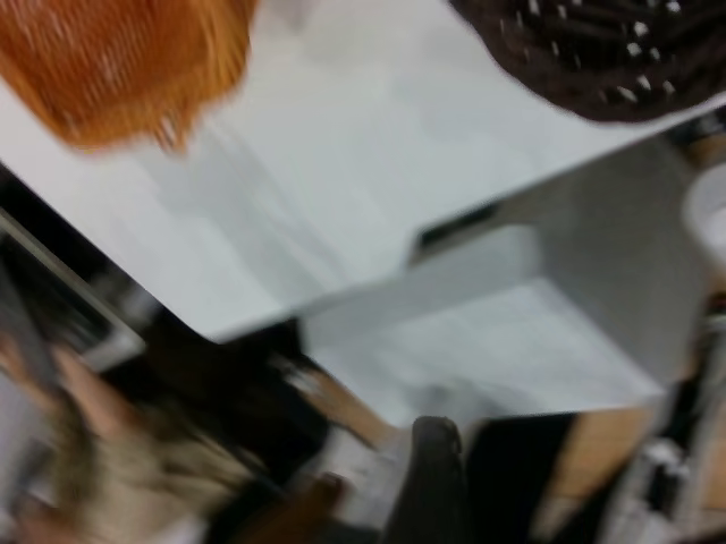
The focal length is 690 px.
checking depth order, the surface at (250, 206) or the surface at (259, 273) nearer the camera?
I'd say the surface at (250, 206).

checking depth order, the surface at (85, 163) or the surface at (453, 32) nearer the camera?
I'd say the surface at (453, 32).

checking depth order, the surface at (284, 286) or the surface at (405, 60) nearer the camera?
I'd say the surface at (405, 60).

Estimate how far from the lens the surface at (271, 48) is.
Looks like 40.7 centimetres.

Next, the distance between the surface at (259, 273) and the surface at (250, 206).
I get 10.1 centimetres.

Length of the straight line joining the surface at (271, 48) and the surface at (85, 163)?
That's roughly 34.7 centimetres.

